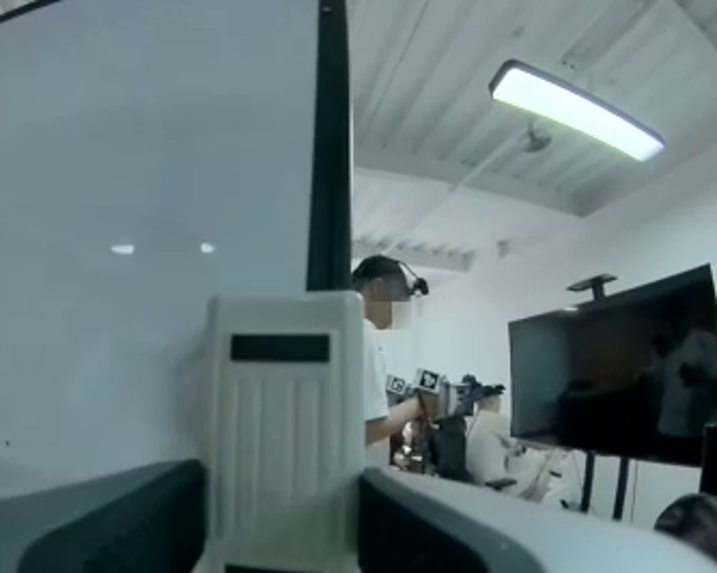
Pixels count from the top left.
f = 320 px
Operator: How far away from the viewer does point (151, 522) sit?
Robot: 5.8 cm
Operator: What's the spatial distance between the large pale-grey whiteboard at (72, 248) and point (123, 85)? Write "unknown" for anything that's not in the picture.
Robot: 12.8 cm
